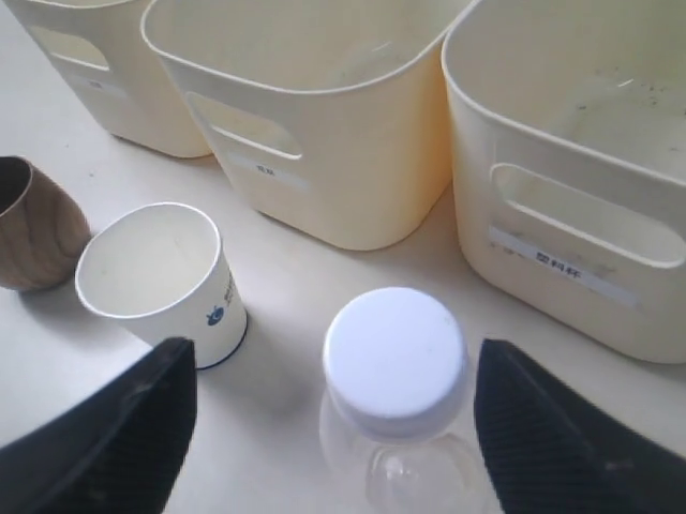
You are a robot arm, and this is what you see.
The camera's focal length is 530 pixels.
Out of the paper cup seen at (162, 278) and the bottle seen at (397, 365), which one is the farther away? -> paper cup
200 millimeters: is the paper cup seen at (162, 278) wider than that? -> Nope.
